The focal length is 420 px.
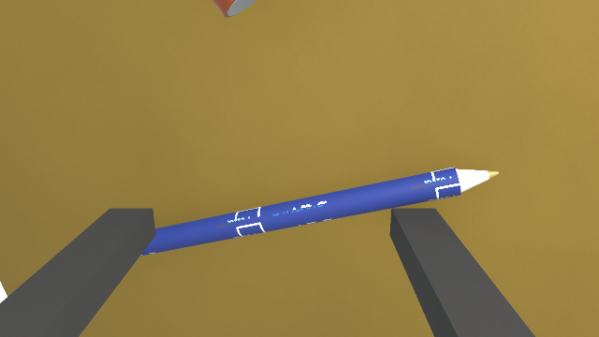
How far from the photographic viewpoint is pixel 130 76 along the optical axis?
0.130 metres

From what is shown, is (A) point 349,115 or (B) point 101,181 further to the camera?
(B) point 101,181

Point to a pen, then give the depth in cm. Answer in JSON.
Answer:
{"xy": [318, 208], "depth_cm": 12.7}

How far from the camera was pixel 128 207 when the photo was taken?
0.146 metres

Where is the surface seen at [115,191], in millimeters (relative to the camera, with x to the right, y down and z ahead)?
(-64, 8, 145)

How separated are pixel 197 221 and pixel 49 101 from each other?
6.2cm

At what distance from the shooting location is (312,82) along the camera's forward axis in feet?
0.402

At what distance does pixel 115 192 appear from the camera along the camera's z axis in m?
0.145

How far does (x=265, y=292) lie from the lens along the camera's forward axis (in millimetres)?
151

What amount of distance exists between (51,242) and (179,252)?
50 millimetres

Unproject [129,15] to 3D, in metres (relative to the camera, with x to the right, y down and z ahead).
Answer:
(-0.050, -0.045, 0.123)

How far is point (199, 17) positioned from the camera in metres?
0.121

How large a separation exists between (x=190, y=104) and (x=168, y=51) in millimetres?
17

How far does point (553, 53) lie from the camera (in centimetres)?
11.1

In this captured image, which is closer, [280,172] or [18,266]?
[280,172]

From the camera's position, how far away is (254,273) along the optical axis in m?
0.148

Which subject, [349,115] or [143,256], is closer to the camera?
[349,115]

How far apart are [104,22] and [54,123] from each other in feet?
0.128
